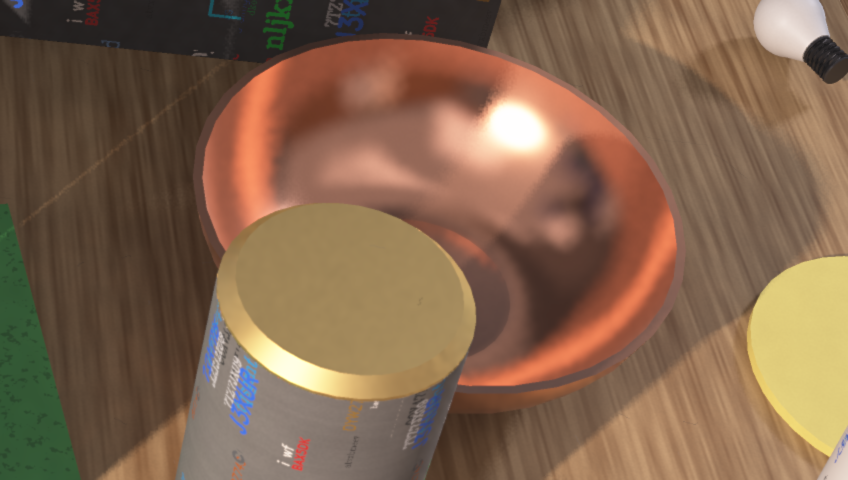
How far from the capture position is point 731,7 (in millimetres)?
834

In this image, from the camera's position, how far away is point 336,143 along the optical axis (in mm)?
703

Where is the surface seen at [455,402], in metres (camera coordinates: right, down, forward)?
(0.009, 0.048, 0.603)

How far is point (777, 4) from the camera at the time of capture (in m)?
0.80

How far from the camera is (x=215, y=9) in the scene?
2.389 feet

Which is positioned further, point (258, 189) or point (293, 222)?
point (258, 189)

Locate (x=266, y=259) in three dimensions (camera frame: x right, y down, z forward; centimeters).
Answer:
(-3.9, 0.5, 51.1)

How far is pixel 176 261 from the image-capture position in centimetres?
67.2

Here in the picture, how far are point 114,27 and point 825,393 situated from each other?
0.28 m

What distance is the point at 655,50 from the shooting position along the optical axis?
80.4 centimetres

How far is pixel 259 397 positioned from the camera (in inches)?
19.69

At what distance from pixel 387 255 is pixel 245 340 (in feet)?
0.15

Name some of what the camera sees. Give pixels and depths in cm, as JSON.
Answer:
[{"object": "bowl", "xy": [473, 183], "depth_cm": 71.3}]

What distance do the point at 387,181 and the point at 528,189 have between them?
0.160 feet

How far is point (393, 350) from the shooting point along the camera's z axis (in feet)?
1.64

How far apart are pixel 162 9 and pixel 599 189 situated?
168 millimetres

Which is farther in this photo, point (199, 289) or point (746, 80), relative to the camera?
point (746, 80)
